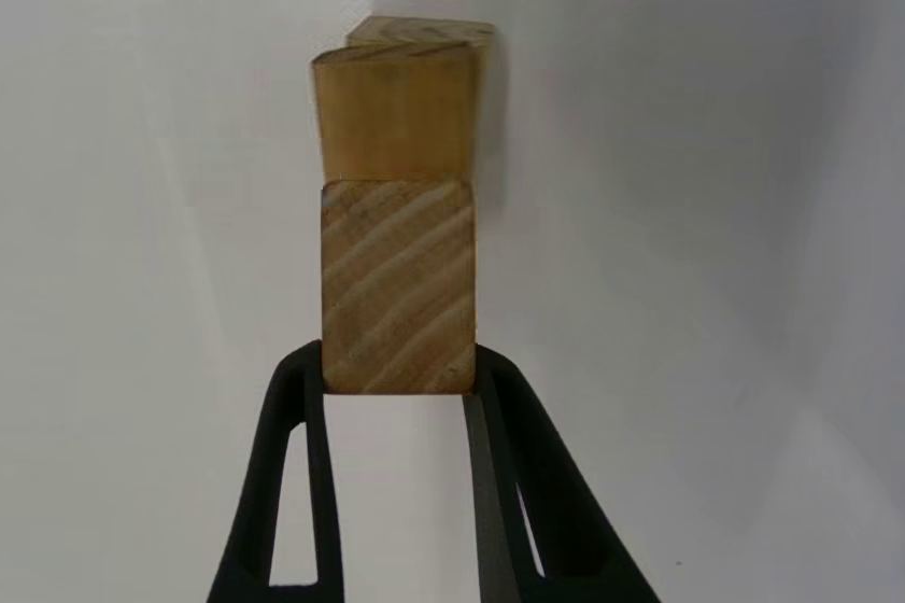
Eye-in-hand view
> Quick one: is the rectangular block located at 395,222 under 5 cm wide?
Yes.
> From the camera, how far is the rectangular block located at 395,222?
Roughly 10.6 cm from the viewpoint.
